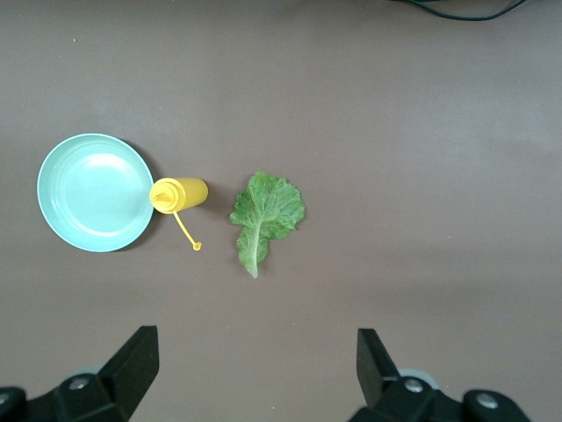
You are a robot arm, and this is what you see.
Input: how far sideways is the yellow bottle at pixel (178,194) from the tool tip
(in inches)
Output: 4.8 to the left
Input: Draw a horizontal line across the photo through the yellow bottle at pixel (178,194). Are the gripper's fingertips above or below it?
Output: below
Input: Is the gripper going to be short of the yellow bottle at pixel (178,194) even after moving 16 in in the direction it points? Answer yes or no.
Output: no
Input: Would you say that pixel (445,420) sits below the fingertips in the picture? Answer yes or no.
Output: yes
